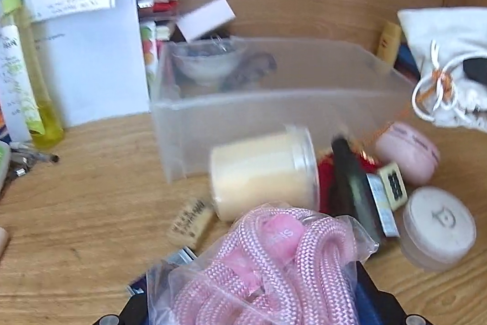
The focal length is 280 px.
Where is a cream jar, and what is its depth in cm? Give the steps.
Pixel: (263, 173)
Opposite edges: (210, 181), (316, 166)
Apparent size = √((316 − 210)² + (181 − 166)²) = 107 px
Actual size ≈ 6.7 cm
Distance = focal length × actual size / apparent size = 280 × 6.7 / 107 = 17.5 cm
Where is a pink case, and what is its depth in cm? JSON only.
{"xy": [409, 155], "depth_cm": 20.9}
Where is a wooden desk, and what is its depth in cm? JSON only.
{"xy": [81, 219], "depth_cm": 19.9}
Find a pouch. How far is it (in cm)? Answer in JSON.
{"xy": [468, 50], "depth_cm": 13.7}
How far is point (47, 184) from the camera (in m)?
0.222
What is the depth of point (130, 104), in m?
0.304
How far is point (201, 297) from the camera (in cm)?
8.4
